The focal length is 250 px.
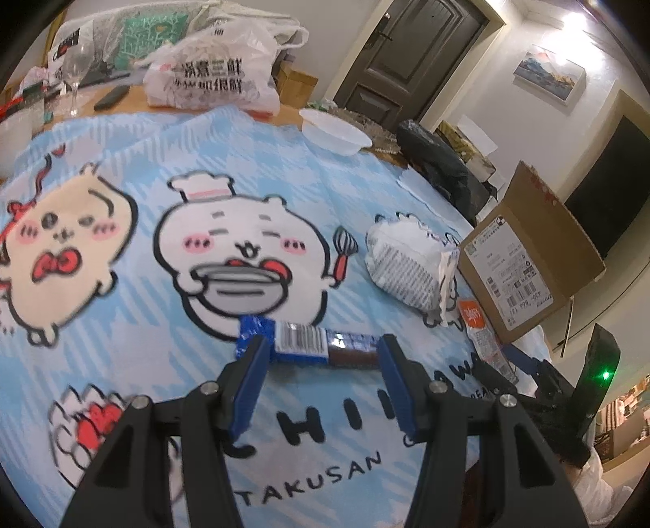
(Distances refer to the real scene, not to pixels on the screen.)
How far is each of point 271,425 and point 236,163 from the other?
25.4 cm

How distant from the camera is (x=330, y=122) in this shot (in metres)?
0.415

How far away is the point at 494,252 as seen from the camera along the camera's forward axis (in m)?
0.264

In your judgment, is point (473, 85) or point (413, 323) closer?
point (413, 323)

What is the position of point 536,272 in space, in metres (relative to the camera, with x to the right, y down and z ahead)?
(0.249, -0.003, 0.214)

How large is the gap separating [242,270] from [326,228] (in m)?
0.100

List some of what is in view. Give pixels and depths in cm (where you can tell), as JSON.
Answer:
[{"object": "blue cartoon cloth", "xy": [358, 191], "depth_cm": 32.4}, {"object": "black bag", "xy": [439, 158], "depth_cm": 43.3}, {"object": "wine glass", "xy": [74, 70]}, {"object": "white plastic bowl", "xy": [336, 130]}]

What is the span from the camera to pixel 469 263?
0.298m

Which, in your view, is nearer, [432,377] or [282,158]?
[432,377]

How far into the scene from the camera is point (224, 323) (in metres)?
0.137

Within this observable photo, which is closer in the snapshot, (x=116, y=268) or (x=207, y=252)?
(x=116, y=268)

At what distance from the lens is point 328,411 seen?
0.129 meters

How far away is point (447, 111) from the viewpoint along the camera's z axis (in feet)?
5.381

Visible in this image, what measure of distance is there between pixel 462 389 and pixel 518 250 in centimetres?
18.1

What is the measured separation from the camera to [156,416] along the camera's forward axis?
2.31 inches

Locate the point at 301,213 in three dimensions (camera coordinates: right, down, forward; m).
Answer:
(-0.022, -0.060, 0.235)

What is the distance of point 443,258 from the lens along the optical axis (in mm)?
176

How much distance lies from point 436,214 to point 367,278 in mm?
281
